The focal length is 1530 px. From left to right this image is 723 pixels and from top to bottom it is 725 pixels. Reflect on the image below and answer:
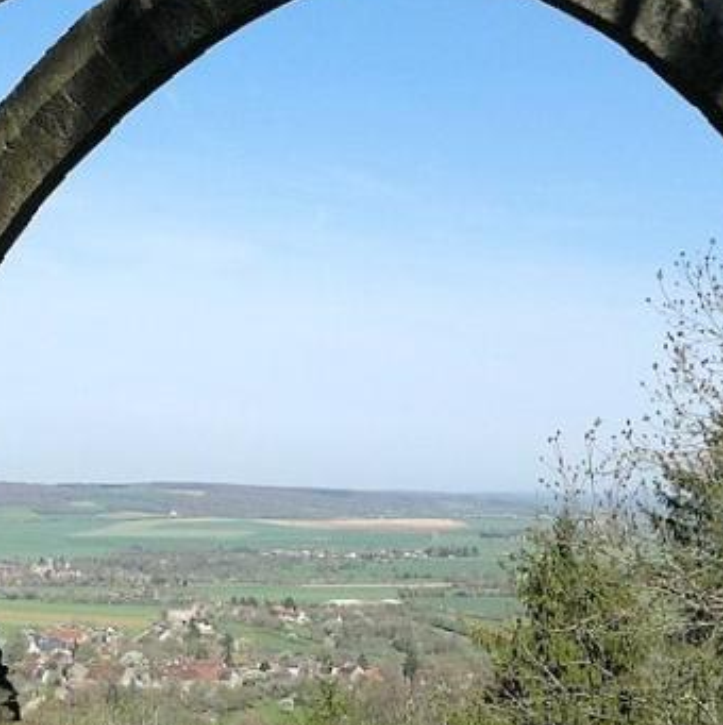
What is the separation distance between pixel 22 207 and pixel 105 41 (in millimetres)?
596

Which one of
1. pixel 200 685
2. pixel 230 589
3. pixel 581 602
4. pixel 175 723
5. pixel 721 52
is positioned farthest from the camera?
pixel 230 589

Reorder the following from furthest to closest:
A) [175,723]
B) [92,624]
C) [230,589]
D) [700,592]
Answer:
[230,589] > [92,624] > [175,723] > [700,592]

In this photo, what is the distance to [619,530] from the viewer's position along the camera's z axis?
1486 centimetres

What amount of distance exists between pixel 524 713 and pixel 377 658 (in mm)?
31306

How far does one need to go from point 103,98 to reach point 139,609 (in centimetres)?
6031

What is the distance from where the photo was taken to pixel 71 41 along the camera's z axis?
4.66 m

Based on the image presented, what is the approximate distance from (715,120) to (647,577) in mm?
8996

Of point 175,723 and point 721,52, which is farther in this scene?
point 175,723

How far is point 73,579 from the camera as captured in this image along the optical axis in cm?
7688

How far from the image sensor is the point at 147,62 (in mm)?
4516

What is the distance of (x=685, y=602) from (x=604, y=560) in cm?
319

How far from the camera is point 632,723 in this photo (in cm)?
1327

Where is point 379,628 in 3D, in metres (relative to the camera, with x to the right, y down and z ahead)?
(0.65, 9.54, 54.68)

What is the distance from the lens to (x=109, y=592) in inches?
2774

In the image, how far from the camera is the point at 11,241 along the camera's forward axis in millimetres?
4864

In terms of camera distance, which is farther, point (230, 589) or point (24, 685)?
point (230, 589)

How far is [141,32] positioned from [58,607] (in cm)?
6095

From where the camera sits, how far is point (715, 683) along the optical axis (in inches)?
499

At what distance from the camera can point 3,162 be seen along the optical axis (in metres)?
4.77

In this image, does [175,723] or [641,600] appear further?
[175,723]

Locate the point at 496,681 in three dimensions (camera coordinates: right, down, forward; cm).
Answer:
(149, 351, 1674)

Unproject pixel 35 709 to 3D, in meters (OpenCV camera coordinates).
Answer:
(-4.66, 4.95, 21.81)
